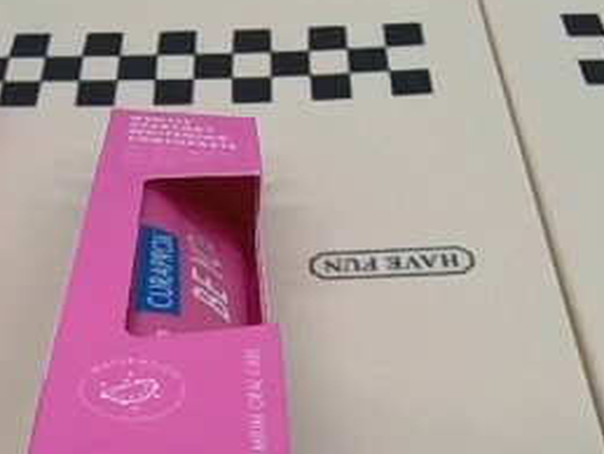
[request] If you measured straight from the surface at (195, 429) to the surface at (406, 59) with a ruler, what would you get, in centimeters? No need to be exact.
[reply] It comes to 20 centimeters.
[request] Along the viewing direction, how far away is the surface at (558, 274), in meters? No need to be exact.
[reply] The surface at (558, 274) sits about 0.24 meters away.
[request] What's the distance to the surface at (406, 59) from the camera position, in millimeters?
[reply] Roughly 303 millimeters.
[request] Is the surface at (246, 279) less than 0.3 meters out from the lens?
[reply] yes
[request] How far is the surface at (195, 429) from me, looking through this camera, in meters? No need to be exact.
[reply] Depth: 0.13 meters.
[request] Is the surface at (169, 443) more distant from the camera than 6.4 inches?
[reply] no
